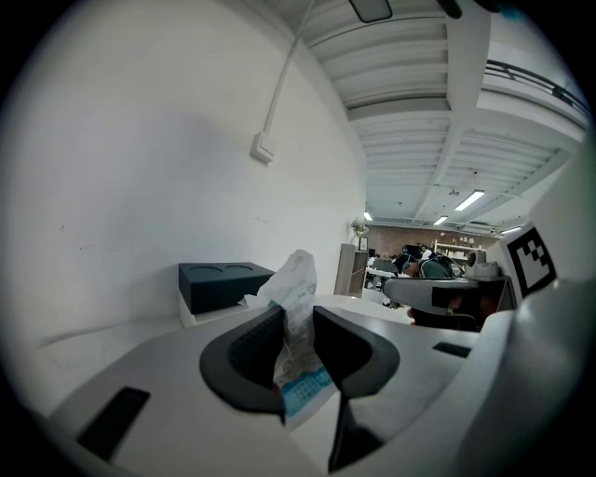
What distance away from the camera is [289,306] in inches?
3.77

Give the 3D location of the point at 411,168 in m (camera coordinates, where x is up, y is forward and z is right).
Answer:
(1.252, 1.944, 2.030)

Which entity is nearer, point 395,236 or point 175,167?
point 175,167

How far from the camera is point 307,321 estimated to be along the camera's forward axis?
0.307ft

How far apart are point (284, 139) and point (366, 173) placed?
74.10 inches

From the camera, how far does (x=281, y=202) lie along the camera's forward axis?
0.596 metres

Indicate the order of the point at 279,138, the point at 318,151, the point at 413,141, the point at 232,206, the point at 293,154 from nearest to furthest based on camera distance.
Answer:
the point at 232,206 → the point at 279,138 → the point at 293,154 → the point at 318,151 → the point at 413,141

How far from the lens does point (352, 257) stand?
3.872 feet

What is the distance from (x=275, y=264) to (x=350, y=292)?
4.279 ft

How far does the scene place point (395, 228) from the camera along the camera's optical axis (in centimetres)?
455.5

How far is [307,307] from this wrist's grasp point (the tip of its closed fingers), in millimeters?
13

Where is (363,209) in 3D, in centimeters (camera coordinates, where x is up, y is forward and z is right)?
(42.3, 189.3, 96.1)

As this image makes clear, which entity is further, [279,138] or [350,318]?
[279,138]

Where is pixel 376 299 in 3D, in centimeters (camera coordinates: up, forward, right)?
(-76.8, 155.2, 100.3)

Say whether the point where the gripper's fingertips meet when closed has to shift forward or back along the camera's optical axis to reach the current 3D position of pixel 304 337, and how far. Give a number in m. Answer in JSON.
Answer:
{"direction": "back", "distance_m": 0.019}

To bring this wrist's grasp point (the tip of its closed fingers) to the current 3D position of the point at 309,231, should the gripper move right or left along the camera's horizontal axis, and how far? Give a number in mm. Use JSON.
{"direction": "right", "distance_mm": 65}

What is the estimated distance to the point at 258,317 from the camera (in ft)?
0.259

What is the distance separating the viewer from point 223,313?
0.275 meters

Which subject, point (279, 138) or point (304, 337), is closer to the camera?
point (304, 337)

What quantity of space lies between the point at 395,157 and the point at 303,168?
85.85 inches

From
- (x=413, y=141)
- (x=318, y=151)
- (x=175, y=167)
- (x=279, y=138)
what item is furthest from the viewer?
(x=413, y=141)

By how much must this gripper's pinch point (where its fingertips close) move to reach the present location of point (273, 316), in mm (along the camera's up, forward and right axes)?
(4, -27, -23)

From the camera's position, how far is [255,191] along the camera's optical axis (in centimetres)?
48.3

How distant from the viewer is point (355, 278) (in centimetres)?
152.0

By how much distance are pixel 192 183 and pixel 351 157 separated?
1.500m

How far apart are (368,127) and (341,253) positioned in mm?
1672

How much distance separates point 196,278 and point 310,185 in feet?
2.272
